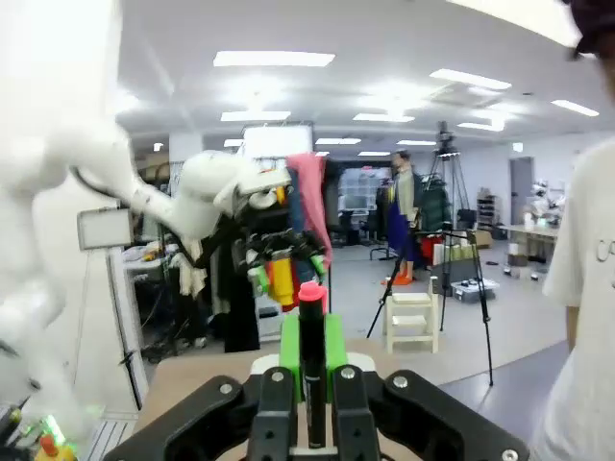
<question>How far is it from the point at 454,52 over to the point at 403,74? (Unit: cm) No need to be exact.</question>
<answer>I'd say 78 cm.</answer>
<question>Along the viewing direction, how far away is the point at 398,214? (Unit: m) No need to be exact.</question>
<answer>It's 4.46 m away.</answer>
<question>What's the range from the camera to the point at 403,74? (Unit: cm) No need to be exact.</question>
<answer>Around 373 cm.</answer>
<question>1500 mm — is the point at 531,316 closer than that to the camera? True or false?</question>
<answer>false</answer>
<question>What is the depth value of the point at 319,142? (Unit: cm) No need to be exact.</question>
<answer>Depth: 598 cm.</answer>
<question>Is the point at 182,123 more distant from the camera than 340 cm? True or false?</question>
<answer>true</answer>
